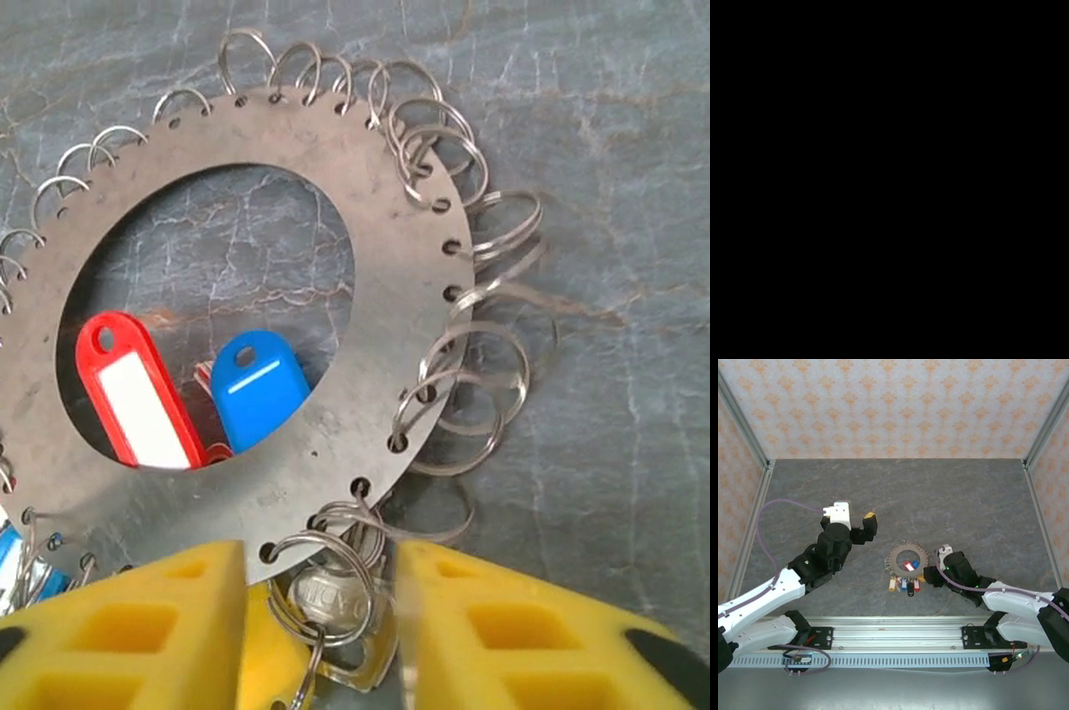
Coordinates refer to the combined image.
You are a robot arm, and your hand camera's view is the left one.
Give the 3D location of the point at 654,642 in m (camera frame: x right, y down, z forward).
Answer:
(0.032, 0.031, 0.064)

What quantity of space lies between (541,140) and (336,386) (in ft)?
0.254

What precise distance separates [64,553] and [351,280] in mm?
95

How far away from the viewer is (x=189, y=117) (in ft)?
0.567

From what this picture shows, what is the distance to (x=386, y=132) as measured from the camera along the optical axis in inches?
5.84

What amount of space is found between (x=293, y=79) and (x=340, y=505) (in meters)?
0.128

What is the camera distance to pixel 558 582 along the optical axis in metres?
0.110

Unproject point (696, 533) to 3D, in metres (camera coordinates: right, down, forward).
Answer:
(0.060, 0.032, 0.105)

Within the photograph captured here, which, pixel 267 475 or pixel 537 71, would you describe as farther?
pixel 537 71

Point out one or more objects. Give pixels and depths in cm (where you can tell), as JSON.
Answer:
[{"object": "keyring", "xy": [411, 297]}, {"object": "silver key", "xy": [338, 609], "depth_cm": 11.9}, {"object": "red tag", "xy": [140, 391], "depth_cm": 13.1}, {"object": "blue tag", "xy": [259, 388], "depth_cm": 13.1}]

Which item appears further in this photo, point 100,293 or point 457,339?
point 100,293

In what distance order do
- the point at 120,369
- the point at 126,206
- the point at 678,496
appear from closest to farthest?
the point at 678,496 → the point at 120,369 → the point at 126,206

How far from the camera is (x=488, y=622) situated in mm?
73

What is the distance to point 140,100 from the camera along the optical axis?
19.4 centimetres

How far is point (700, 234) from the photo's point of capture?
0.122 m

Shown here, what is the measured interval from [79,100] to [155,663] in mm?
211

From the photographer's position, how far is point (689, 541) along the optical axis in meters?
0.106

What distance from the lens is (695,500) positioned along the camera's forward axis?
107mm
